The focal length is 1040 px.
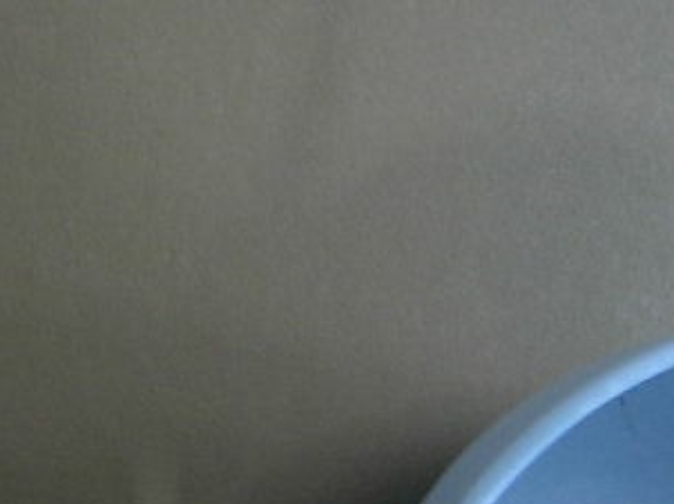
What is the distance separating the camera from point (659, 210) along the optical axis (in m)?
0.21

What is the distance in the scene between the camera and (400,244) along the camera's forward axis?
199mm

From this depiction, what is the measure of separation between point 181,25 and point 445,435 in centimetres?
9.2

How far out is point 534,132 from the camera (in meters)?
0.20

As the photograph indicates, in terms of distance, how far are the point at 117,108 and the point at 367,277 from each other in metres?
0.06

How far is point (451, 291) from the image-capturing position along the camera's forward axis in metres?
0.20

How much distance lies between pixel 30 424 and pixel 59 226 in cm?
3.6

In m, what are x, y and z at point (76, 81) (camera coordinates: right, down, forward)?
(-0.048, -0.031, 0.186)

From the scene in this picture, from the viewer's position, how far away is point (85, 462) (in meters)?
0.19

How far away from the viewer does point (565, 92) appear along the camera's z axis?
8.02 inches

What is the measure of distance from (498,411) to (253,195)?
62 millimetres

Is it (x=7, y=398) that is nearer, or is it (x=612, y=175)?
(x=7, y=398)

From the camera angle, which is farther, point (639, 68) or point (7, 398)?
point (639, 68)

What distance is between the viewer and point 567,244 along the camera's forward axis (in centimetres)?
20.5

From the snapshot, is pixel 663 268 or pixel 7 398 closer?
pixel 7 398

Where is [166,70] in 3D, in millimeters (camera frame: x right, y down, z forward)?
(-32, -34, 190)

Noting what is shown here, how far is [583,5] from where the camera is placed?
20.4 centimetres

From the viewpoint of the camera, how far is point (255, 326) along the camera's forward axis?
7.63 inches

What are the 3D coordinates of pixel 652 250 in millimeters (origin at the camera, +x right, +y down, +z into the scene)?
(61, 0, 208)
